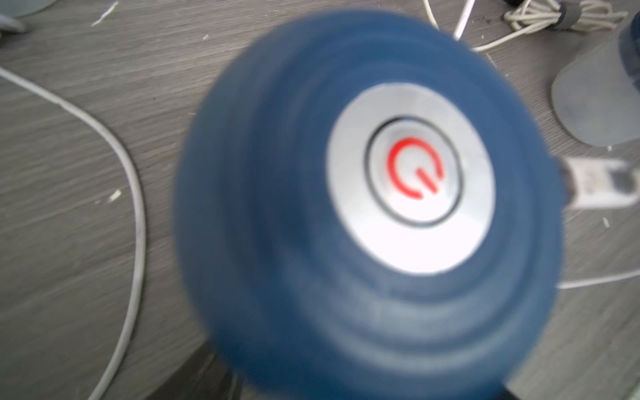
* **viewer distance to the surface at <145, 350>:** 11cm
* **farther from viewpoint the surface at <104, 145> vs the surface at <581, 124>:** The surface at <581, 124>
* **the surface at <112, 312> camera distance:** 11cm
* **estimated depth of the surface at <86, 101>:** 13cm
